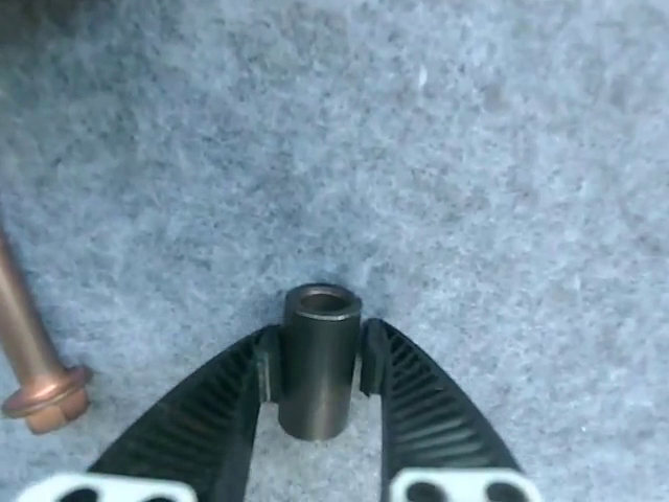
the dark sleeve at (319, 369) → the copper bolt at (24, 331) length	2.7 inches.
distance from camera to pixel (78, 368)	4.7 inches.
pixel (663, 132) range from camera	4.0 inches.
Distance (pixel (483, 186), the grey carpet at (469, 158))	0.3 inches.
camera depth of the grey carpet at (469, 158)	4.1 inches.
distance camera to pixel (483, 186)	4.2 inches.
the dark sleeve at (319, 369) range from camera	4.2 inches.
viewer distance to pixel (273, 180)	4.2 inches.
